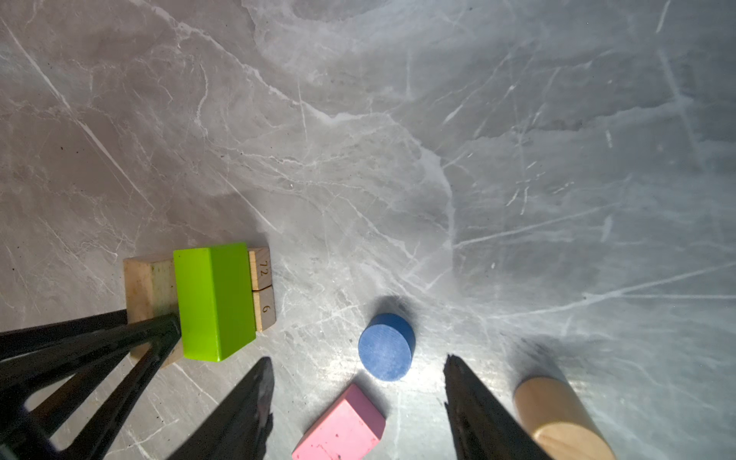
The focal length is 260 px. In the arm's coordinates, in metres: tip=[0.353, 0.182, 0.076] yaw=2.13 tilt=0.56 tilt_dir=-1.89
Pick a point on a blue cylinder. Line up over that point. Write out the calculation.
Blue cylinder: at (386, 342)
Going straight down, the gripper lands at: (393, 313)
Error right in the image ≈ -0.002 m
Error up in the image ≈ -0.012 m
Image right, in the arm's axes = (cos(yaw), sin(yaw)) = (cos(2.13), sin(2.13)) = (-0.531, 0.848)
Image up, in the arm's axes = (-sin(yaw), cos(yaw)) = (-0.848, -0.531)
Move = error right × image right + error up × image up = -0.002 × (-0.531, 0.848) + (-0.012) × (-0.848, -0.531) = (0.011, 0.005) m
Target = tip + move = (0.353, 0.182) + (0.011, 0.005) = (0.364, 0.187) m
Length of the move = √(0.011² + 0.005²) = 0.012 m
Already lined up (within 0.02 m)? 0.012 < 0.02, so yes
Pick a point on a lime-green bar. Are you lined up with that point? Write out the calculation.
Lime-green bar: at (213, 270)
Going straight down, the gripper lands at: (393, 313)
Error right in the image ≈ -0.093 m
Error up in the image ≈ 0.024 m
Image right, in the arm's axes = (cos(yaw), sin(yaw)) = (cos(2.13), sin(2.13)) = (-0.531, 0.848)
Image up, in the arm's axes = (-sin(yaw), cos(yaw)) = (-0.848, -0.531)
Move = error right × image right + error up × image up = -0.093 × (-0.531, 0.848) + 0.024 × (-0.848, -0.531) = (0.029, -0.092) m
Target = tip + move = (0.353, 0.182) + (0.029, -0.092) = (0.382, 0.090) m
Length of the move = √(0.029² + (-0.092)²) = 0.096 m
Lined up (within 0.02 m)? 0.096 ≥ 0.02, so no
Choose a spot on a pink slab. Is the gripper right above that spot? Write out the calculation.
Pink slab: at (346, 432)
Going straight down, the gripper lands at: (393, 313)
Error right in the image ≈ -0.027 m
Error up in the image ≈ -0.067 m
Image right, in the arm's axes = (cos(yaw), sin(yaw)) = (cos(2.13), sin(2.13)) = (-0.531, 0.848)
Image up, in the arm's axes = (-sin(yaw), cos(yaw)) = (-0.848, -0.531)
Move = error right × image right + error up × image up = -0.027 × (-0.531, 0.848) + (-0.067) × (-0.848, -0.531) = (0.071, 0.013) m
Target = tip + move = (0.353, 0.182) + (0.071, 0.013) = (0.424, 0.195) m
Length of the move = √(0.071² + 0.013²) = 0.072 m
Lined up (within 0.02 m)? 0.072 ≥ 0.02, so no
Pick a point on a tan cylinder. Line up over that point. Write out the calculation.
Tan cylinder: at (558, 424)
Going straight down, the gripper lands at: (393, 313)
Error right in the image ≈ 0.071 m
Error up in the image ≈ -0.024 m
Image right, in the arm's axes = (cos(yaw), sin(yaw)) = (cos(2.13), sin(2.13)) = (-0.531, 0.848)
Image up, in the arm's axes = (-sin(yaw), cos(yaw)) = (-0.848, -0.531)
Move = error right × image right + error up × image up = 0.071 × (-0.531, 0.848) + (-0.024) × (-0.848, -0.531) = (-0.017, 0.073) m
Target = tip + move = (0.353, 0.182) + (-0.017, 0.073) = (0.336, 0.255) m
Length of the move = √((-0.017)² + 0.073²) = 0.075 m
Already lined up (within 0.02 m)? 0.075 ≥ 0.02, so no
